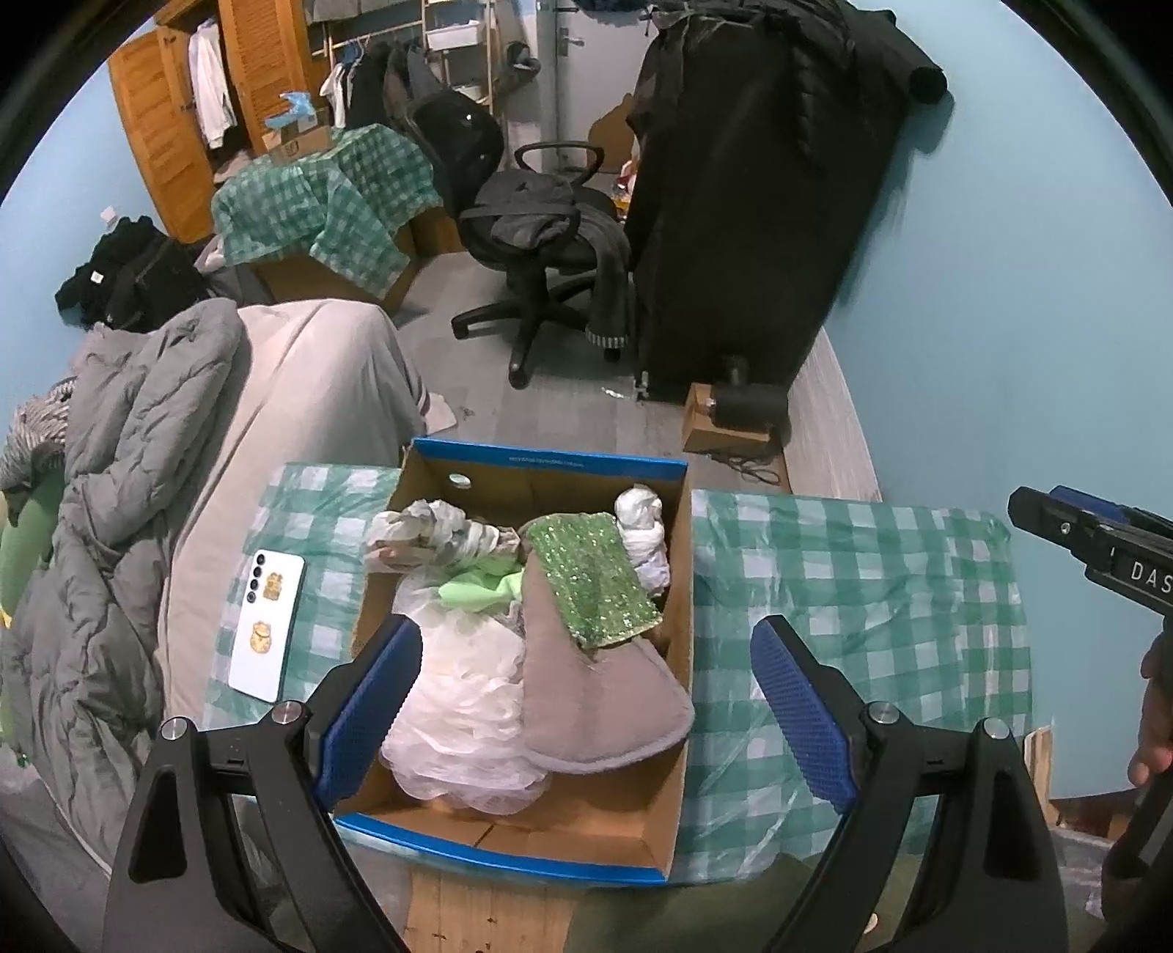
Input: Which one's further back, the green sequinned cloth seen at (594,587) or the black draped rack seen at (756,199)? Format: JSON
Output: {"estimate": "black draped rack"}
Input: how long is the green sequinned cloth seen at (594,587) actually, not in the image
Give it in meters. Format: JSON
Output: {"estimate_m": 0.106}
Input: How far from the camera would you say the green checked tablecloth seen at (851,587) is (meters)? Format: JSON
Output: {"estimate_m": 0.397}
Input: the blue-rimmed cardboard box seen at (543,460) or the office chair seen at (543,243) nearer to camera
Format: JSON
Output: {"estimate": "blue-rimmed cardboard box"}
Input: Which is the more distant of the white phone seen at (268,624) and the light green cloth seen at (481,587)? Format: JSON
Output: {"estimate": "white phone"}
